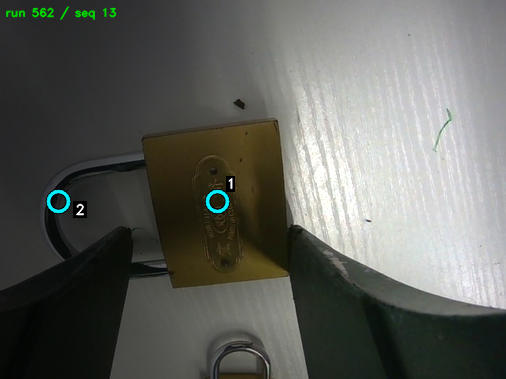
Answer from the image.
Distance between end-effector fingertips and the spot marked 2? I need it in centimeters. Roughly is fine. 7
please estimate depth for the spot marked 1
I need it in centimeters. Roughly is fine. 13
